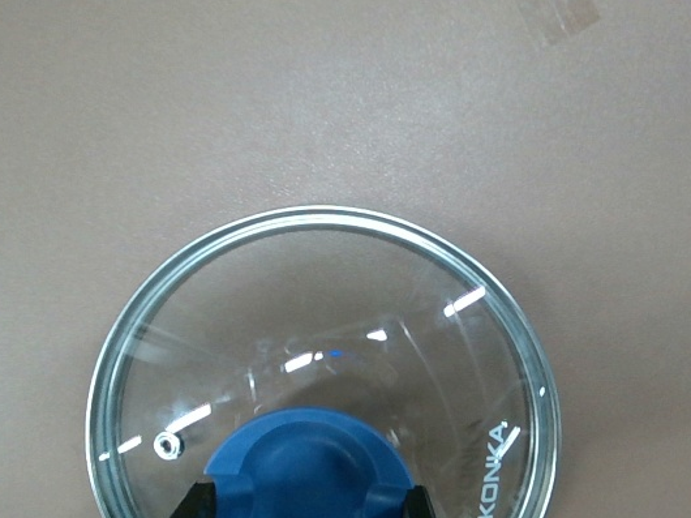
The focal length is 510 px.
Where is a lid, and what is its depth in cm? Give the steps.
Location: (346, 311)
Opposite edges: (99, 361), (556, 399)
Apparent size = sqrt((556 - 99)**2 + (399 - 361)**2) = 459 px
Real size ~ 16.5 cm
Depth = focal length * real size / apparent size = 510 * 16.5 / 459 = 18.3 cm
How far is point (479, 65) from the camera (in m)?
0.172
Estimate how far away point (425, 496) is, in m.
0.149
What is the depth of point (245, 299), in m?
0.179
